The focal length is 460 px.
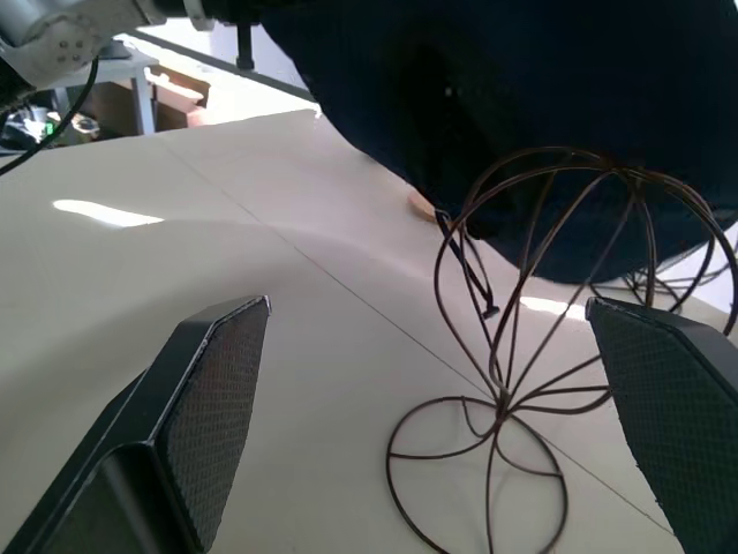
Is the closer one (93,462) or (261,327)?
(93,462)

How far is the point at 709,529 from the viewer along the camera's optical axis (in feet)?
0.220

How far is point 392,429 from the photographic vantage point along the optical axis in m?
0.363

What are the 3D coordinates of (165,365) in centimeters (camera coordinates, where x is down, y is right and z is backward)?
(1.3, -3.0, -6.9)

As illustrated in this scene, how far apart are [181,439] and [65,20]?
346 millimetres

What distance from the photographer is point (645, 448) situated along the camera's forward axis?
0.083 m

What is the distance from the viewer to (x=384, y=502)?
1.034 ft

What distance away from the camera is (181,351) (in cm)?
7.1

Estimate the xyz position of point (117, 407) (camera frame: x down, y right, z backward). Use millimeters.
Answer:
(18, -34, -63)

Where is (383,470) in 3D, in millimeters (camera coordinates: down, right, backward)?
(143, 15, -335)

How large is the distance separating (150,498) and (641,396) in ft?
0.276

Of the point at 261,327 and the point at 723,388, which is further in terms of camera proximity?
the point at 261,327

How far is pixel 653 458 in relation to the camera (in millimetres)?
80

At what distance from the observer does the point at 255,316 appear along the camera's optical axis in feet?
0.309

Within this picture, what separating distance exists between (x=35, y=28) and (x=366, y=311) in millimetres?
347

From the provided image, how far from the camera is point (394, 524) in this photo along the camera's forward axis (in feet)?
0.996

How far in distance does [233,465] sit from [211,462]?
0.010m

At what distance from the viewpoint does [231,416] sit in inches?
3.15
